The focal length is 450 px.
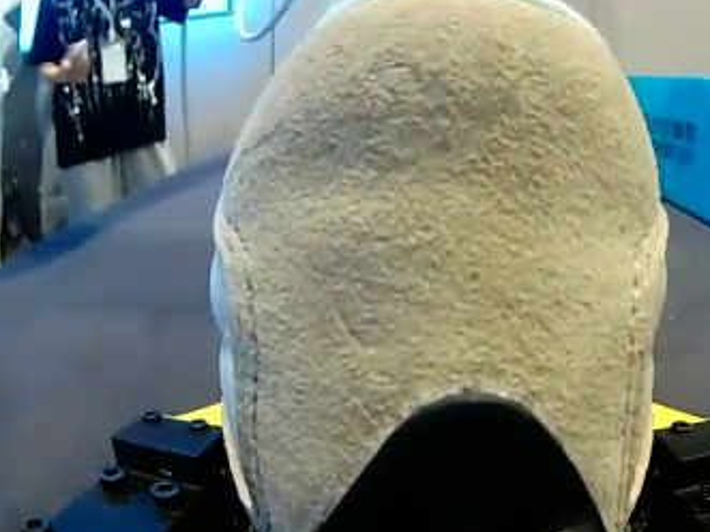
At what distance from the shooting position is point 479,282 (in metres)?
0.06

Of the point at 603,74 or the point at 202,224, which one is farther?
the point at 202,224

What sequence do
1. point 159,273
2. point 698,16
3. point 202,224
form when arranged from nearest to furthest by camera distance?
point 159,273, point 202,224, point 698,16

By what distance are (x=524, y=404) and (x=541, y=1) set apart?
0.06 m

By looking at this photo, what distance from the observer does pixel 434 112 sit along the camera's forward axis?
2.30 inches

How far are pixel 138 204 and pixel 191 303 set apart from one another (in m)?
0.28

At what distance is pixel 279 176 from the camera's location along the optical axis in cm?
6.6

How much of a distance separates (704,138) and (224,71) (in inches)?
72.06

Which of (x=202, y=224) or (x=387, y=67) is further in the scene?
(x=202, y=224)

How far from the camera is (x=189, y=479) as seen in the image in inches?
2.95

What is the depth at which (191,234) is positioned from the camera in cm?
36.0

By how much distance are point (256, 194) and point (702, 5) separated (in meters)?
2.20

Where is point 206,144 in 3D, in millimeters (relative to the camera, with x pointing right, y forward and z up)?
(-638, 1786, 490)

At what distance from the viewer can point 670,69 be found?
1446mm

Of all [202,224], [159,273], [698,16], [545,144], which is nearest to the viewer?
[545,144]

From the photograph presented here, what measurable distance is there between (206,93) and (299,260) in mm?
1906

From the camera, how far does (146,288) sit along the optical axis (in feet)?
0.88

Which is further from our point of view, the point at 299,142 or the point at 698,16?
the point at 698,16

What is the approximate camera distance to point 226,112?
5.958 ft

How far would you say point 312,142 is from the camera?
0.06m

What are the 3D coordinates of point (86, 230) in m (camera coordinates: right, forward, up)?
(-0.268, 0.389, 0.028)

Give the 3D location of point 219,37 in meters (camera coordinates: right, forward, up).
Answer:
(-0.611, 1.677, 0.935)

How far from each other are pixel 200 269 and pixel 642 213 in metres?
0.28
